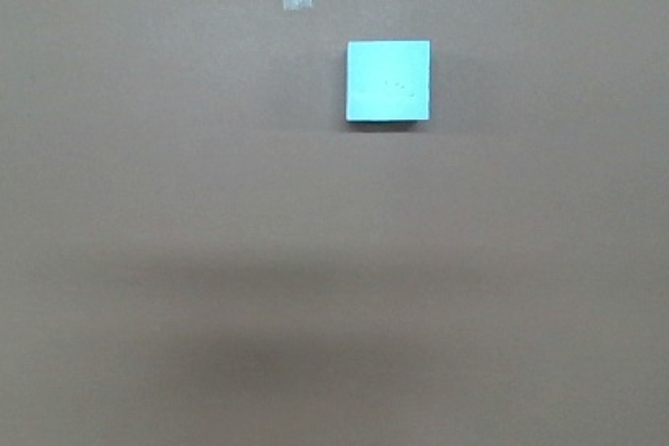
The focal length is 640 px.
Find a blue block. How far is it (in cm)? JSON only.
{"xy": [387, 71], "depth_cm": 49.0}
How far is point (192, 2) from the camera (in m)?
0.536
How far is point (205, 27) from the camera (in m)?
0.539
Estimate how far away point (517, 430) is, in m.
0.598
